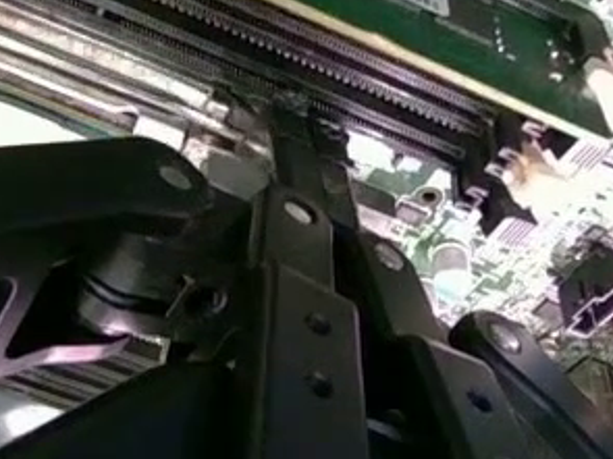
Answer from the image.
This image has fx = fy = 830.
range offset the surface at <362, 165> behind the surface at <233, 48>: 22 millimeters.
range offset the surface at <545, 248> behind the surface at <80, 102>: 26 millimeters.
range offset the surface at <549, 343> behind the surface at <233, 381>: 111 millimeters.
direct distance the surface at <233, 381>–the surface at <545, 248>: 109 millimeters.
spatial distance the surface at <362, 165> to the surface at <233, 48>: 37 millimeters.
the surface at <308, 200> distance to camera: 121 millimeters.
